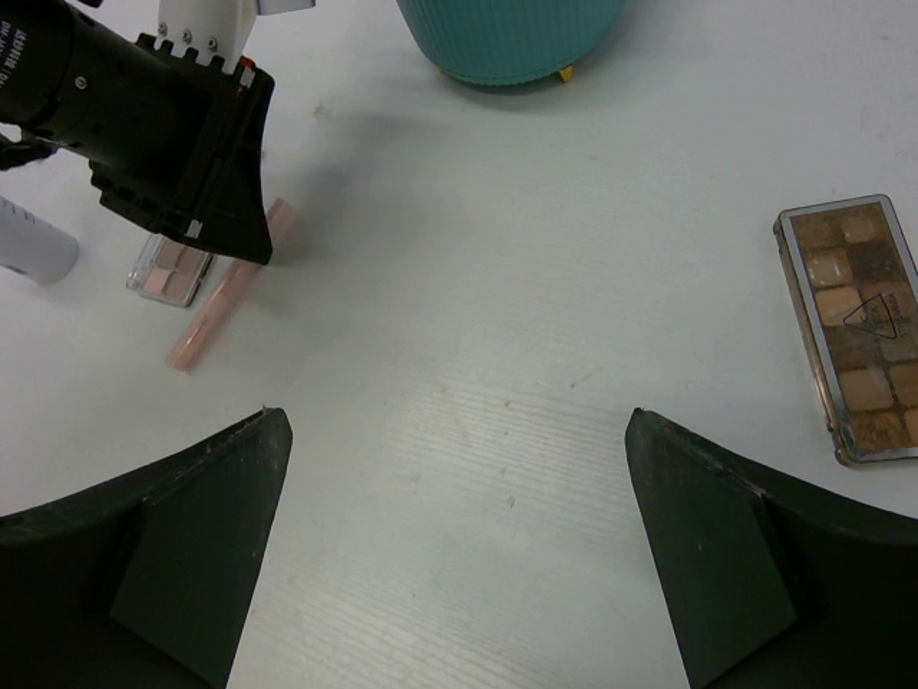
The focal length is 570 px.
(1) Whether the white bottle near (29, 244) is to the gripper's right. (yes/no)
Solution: no
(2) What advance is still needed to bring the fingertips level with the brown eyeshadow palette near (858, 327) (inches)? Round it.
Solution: 4 inches
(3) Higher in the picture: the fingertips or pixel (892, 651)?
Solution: the fingertips
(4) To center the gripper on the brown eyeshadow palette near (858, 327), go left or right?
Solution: right
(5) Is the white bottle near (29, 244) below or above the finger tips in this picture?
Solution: above
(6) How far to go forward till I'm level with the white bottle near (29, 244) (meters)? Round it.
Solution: 0.23 meters
